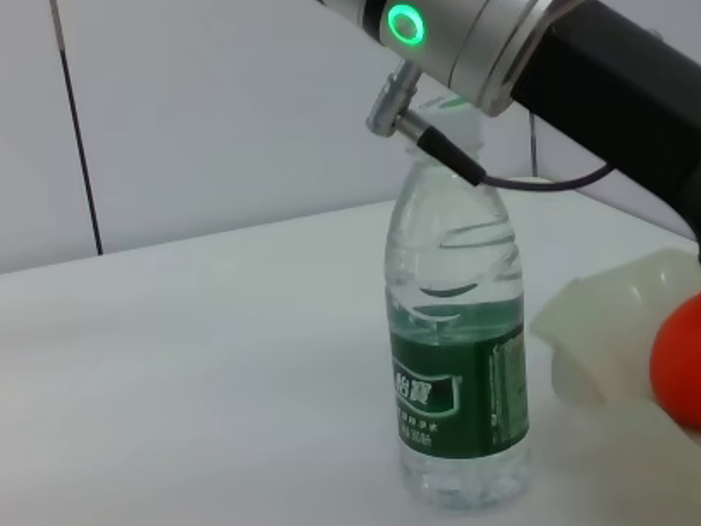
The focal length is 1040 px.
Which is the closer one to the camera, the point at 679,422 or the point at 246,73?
the point at 679,422

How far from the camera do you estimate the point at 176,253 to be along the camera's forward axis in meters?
0.846

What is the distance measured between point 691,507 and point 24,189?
59.0 cm

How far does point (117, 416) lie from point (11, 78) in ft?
1.145

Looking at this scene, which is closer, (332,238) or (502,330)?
(502,330)

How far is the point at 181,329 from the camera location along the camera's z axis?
0.696m

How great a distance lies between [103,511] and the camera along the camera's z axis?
49.4 centimetres

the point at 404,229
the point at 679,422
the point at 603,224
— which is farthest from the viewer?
the point at 603,224

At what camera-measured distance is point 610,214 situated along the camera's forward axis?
83.7 cm

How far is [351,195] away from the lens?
0.929 metres

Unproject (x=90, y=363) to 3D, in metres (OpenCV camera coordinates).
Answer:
(-0.161, 0.062, 0.658)

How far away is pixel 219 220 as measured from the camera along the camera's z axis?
0.899 meters

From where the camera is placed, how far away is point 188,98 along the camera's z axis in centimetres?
85.7

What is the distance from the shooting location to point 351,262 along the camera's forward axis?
0.790 meters

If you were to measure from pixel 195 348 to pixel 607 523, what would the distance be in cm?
30.9

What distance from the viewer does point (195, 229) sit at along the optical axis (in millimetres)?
895

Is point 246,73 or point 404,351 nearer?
point 404,351

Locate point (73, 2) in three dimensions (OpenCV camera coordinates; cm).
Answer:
(-21.3, -20.1, 80.7)

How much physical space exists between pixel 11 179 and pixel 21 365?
0.225 m

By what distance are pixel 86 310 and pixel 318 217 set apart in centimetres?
23.4

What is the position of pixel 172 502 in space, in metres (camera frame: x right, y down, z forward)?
(-0.082, 0.111, 0.494)

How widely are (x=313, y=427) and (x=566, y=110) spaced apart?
27.6cm

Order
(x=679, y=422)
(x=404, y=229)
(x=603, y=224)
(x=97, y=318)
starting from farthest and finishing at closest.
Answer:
1. (x=603, y=224)
2. (x=97, y=318)
3. (x=679, y=422)
4. (x=404, y=229)
